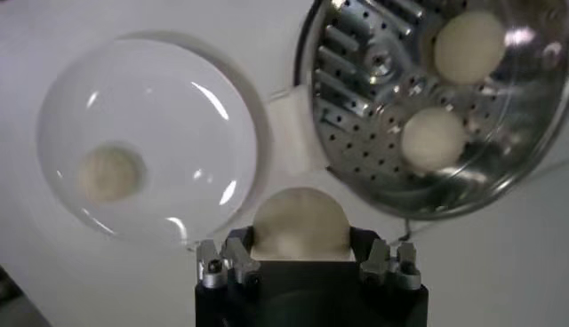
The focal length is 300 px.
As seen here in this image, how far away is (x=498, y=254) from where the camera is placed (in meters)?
0.636

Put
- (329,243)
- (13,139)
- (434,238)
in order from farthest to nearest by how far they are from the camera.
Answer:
(434,238)
(13,139)
(329,243)

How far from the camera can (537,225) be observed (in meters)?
0.634

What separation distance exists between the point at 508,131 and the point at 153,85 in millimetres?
483

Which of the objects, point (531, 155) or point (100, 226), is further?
point (100, 226)

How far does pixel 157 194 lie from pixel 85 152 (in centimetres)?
12.1

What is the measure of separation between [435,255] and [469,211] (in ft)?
1.048

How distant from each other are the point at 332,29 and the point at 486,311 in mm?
721

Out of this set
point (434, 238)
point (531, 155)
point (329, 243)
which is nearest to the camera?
point (329, 243)

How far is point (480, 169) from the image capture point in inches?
13.99

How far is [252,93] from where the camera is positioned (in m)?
0.470

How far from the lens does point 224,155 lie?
0.478m

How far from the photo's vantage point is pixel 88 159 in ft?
1.433

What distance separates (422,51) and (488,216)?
0.429 m

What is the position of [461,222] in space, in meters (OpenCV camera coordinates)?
(0.355, 0.113, 0.596)

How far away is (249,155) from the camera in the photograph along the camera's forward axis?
473mm

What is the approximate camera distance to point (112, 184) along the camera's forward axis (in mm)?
445

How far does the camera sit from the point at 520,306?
684mm

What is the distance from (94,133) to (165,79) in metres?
0.137

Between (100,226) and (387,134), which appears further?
(100,226)

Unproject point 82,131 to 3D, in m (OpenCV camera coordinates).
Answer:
(-0.308, -0.054, 0.437)

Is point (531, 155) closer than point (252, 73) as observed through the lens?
Yes

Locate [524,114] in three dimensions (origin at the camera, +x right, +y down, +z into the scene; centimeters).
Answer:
(28.4, -6.3, 35.0)
